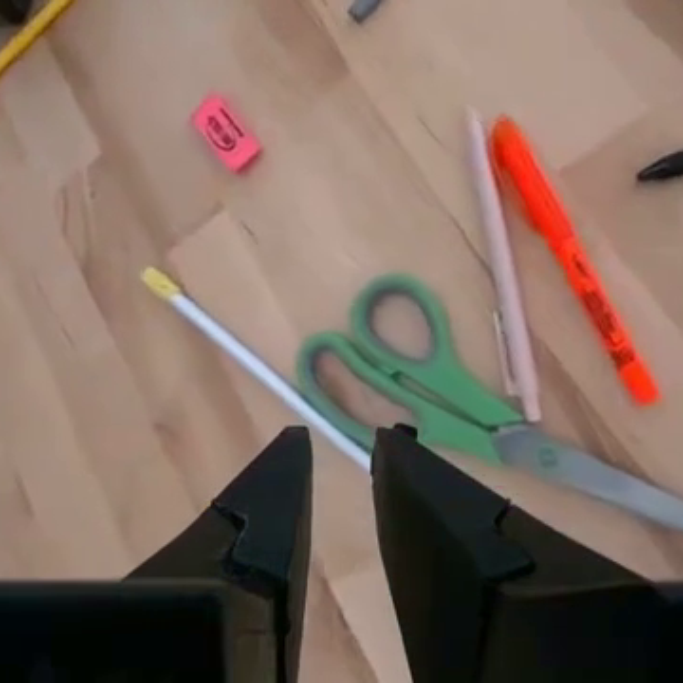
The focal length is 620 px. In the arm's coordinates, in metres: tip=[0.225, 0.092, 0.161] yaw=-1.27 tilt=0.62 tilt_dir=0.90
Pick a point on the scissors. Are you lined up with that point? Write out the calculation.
Scissors: pixel (484, 403)
Going straight down, the gripper lands at: (461, 440)
Error right in the image ≈ 0.010 m
Error up in the image ≈ 0.017 m
Image right, in the arm's axes = (cos(yaw), sin(yaw)) = (cos(-1.27), sin(-1.27)) = (0.296, -0.955)
Image up, in the arm's axes = (-sin(yaw), cos(yaw)) = (0.955, 0.296)
Move = error right × image right + error up × image up = 0.010 × (0.296, -0.955) + 0.017 × (0.955, 0.296) = (0.019, -0.005) m
Goal = tip + move = (0.225, 0.092) + (0.019, -0.005) = (0.244, 0.087) m
Length of the move = √(0.019² + (-0.005)²) = 0.01965 m
Lined up (within 0.02 m)? 0.01965 < 0.02, so yes
